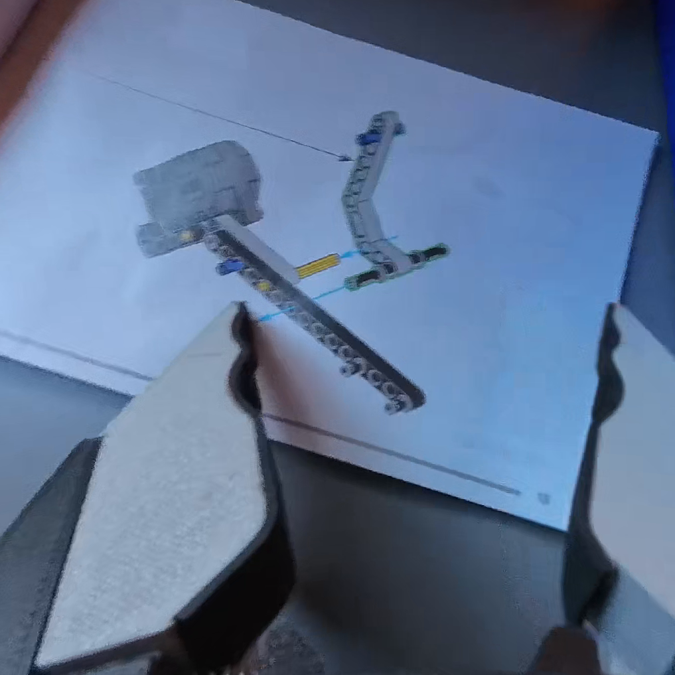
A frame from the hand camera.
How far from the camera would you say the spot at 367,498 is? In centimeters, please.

14.1

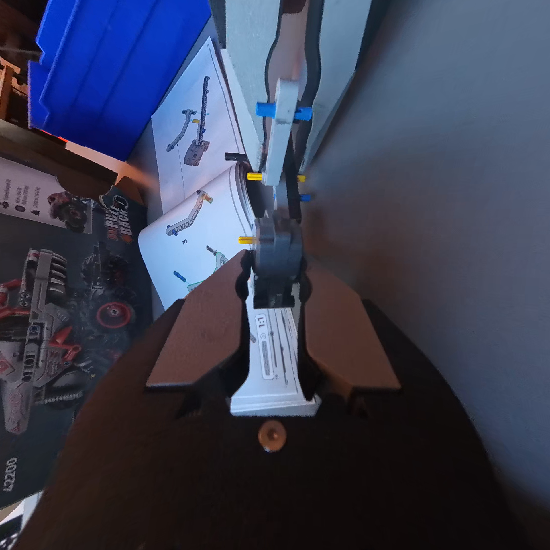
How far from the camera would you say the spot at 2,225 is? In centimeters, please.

18.2

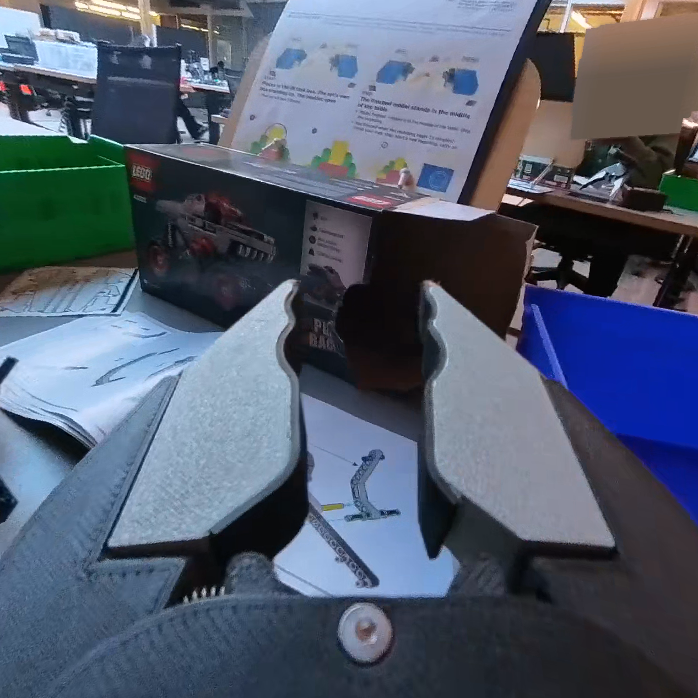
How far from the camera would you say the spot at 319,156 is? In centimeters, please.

46.8

